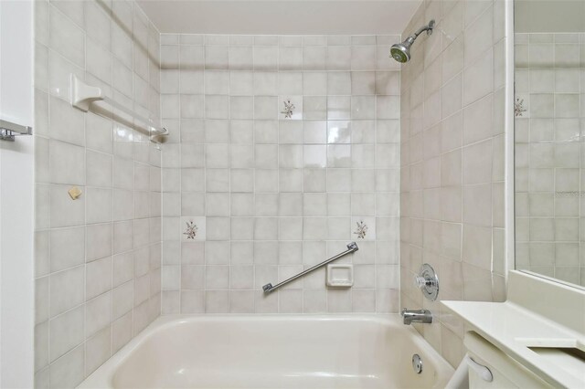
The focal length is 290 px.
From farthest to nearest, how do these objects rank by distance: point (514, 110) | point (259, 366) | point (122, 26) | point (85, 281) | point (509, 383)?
point (259, 366)
point (122, 26)
point (85, 281)
point (514, 110)
point (509, 383)

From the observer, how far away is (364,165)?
5.90 feet

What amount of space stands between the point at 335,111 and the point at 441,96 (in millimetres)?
640

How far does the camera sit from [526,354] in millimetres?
568

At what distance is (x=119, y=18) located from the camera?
53.8 inches

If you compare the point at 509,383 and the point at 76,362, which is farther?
the point at 76,362

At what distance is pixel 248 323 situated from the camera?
5.63ft

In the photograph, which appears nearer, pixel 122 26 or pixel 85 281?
pixel 85 281

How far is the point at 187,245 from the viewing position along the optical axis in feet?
5.86

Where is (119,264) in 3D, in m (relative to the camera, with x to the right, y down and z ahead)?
(-0.80, 0.32, 1.33)

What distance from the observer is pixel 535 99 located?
0.83 m

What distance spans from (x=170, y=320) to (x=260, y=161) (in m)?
1.08

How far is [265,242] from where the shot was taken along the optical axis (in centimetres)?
179

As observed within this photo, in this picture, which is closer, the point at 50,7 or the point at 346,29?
the point at 50,7

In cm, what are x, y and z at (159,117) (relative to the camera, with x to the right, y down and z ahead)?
(-83, -48, 178)

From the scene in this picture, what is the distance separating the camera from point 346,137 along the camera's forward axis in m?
1.80

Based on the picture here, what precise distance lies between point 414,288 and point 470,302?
2.47 ft

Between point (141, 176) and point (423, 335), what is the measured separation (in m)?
1.68

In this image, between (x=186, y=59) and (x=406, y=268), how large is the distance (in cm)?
185

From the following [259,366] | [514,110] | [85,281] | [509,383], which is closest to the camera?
[509,383]

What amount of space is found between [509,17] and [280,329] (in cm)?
176

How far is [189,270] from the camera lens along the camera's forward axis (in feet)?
5.84

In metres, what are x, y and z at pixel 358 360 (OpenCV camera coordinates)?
(0.39, 0.97, 1.68)
